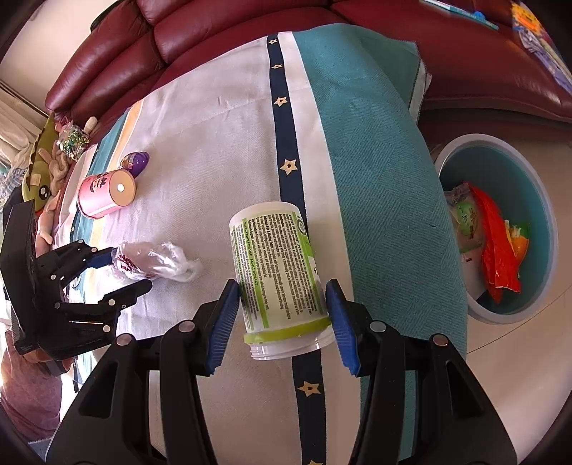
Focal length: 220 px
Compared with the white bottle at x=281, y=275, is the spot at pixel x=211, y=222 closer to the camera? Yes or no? no
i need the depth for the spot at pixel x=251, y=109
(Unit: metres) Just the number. 0.22
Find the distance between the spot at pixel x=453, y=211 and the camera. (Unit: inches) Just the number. 8
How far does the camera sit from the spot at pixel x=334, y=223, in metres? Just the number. 0.16
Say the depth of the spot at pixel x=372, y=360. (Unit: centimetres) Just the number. 6
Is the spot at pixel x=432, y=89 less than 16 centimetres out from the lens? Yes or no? no
